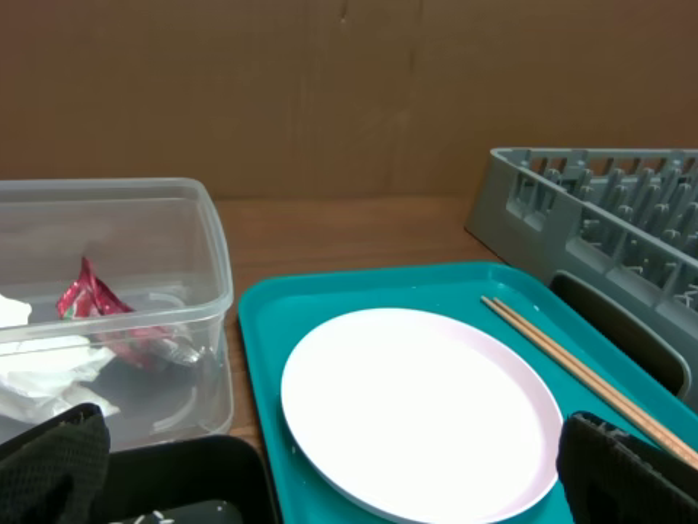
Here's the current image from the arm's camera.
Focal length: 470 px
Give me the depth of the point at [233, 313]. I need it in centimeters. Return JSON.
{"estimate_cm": 39.8}
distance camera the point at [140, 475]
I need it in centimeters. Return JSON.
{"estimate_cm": 23.3}
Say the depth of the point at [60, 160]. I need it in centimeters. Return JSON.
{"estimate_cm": 52.3}
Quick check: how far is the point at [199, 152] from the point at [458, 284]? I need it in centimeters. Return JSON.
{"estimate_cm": 34.2}
